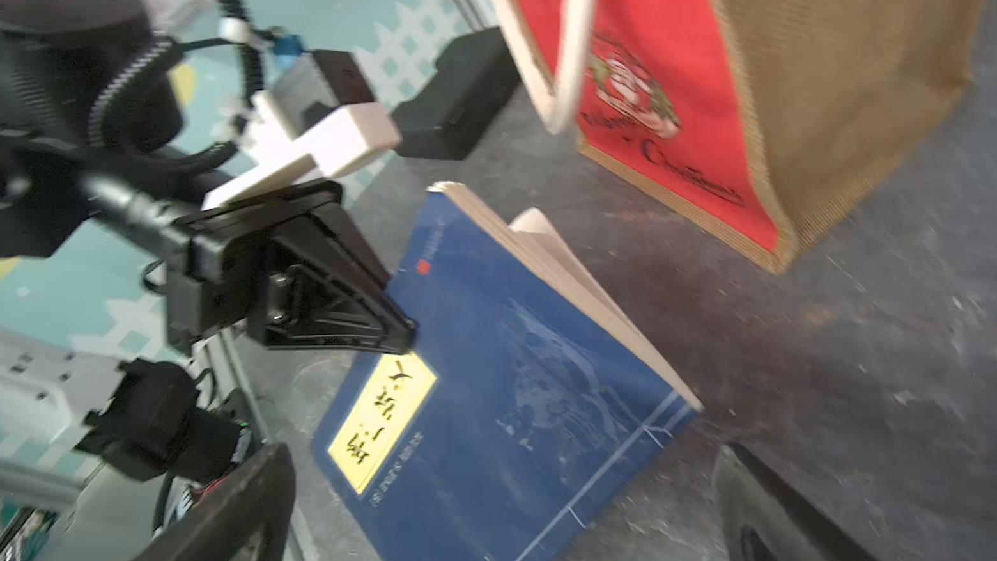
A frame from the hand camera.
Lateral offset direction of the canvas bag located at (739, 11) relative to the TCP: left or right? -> Right.
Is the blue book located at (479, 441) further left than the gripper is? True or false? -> True.
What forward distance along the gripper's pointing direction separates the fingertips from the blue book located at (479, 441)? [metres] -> 0.072 metres.
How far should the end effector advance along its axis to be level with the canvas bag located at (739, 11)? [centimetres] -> 13.8 centimetres.
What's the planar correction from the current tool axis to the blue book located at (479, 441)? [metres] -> 0.013 metres left / 0.077 metres down.
